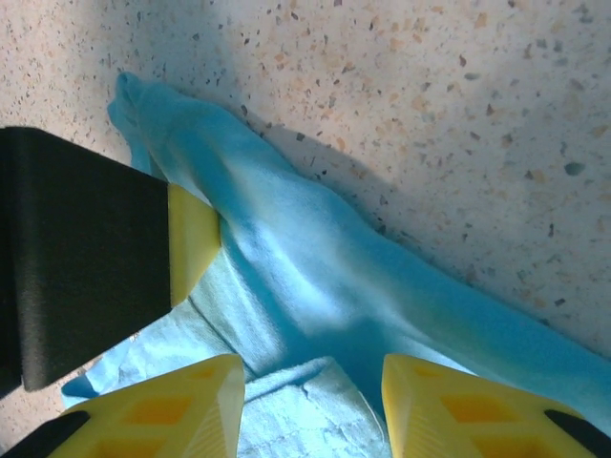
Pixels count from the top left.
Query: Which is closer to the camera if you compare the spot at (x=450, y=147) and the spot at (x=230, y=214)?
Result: The spot at (x=450, y=147).
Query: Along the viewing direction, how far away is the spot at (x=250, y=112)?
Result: 5.1 inches.
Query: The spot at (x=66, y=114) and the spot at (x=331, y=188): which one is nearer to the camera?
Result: The spot at (x=331, y=188).
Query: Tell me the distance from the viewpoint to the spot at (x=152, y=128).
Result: 5.3 inches.
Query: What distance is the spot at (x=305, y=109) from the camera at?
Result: 4.6 inches.
